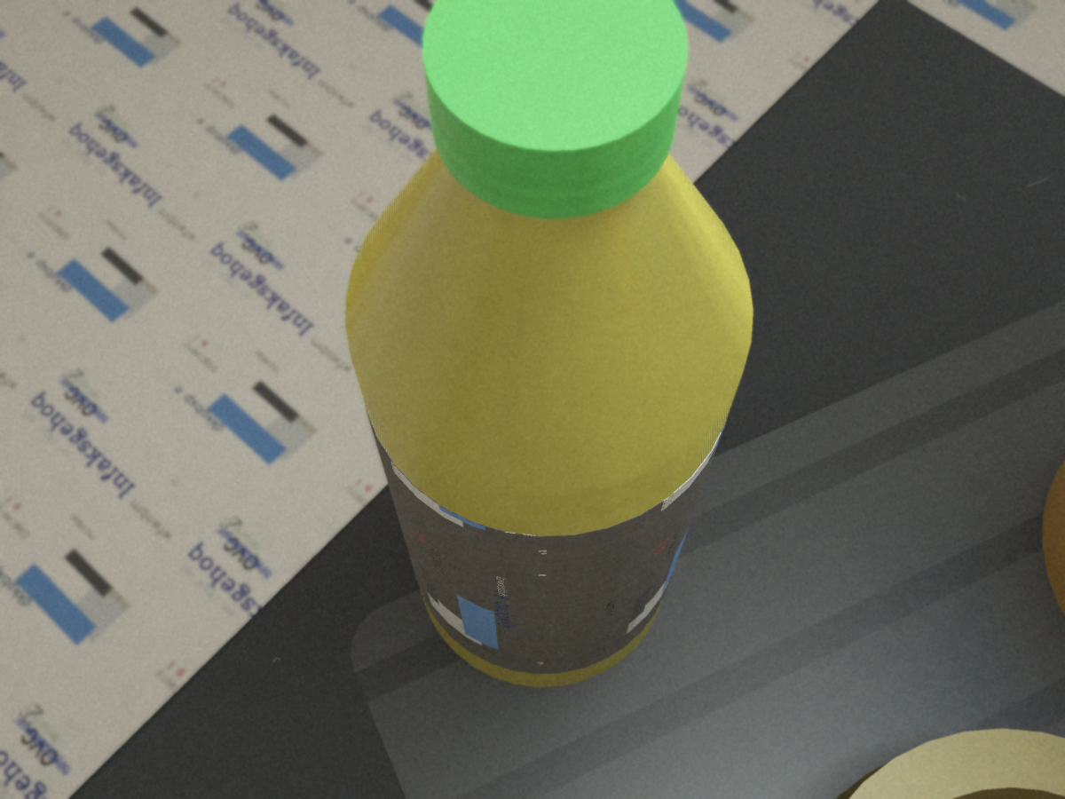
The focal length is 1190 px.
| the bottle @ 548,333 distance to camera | 15.6 centimetres. |
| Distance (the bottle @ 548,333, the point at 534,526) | 4.2 centimetres. |
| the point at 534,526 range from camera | 18.7 centimetres. |
